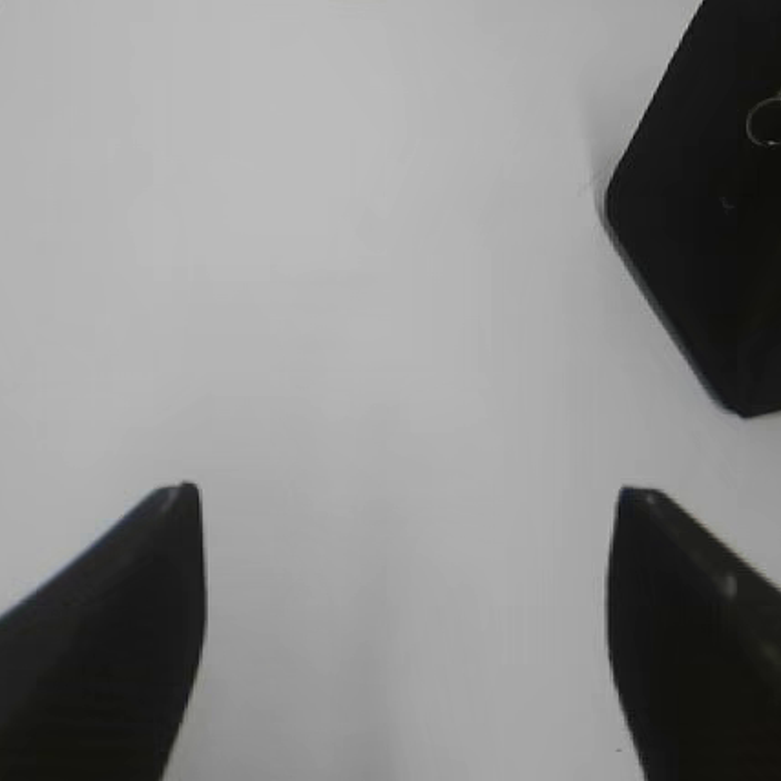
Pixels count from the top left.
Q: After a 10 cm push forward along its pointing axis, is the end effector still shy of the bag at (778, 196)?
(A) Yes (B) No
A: (A) Yes
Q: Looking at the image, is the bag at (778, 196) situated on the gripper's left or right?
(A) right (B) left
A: (A) right
